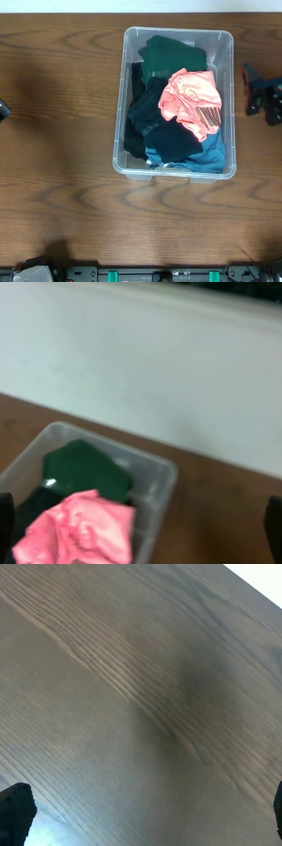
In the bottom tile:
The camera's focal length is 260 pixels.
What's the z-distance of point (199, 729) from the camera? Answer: Approx. 39.8 cm
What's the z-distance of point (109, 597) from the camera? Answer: Approx. 44.4 cm
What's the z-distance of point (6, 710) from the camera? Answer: Approx. 36.1 cm
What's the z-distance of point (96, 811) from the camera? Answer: Approx. 34.1 cm
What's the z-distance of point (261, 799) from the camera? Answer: Approx. 38.0 cm
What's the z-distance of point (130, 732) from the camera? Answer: Approx. 38.0 cm
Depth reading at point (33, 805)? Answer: Approx. 10.2 cm
